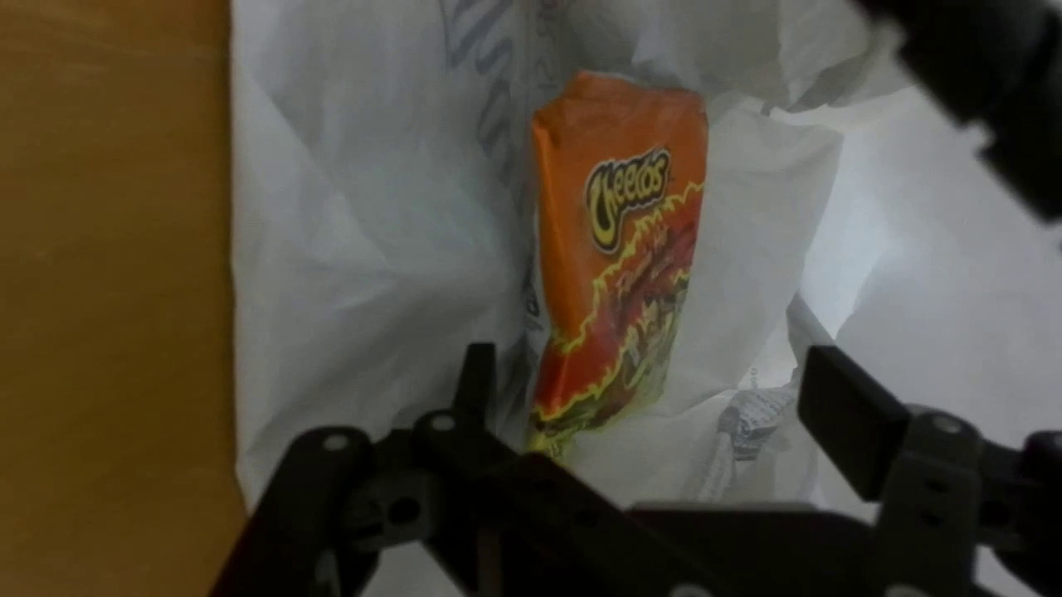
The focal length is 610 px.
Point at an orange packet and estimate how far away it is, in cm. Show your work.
Pixel: (619, 241)
Edge pixels: (618, 415), (619, 78)
Size in the image = sqrt((619 - 618)^2 + (415 - 78)^2) = 337 px
Real size ≈ 10.2 cm
Distance = focal length * real size / size in the image = 610 * 10.2 / 337 = 18.5 cm
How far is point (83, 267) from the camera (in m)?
0.096
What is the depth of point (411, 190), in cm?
14.8
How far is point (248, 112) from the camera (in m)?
0.113
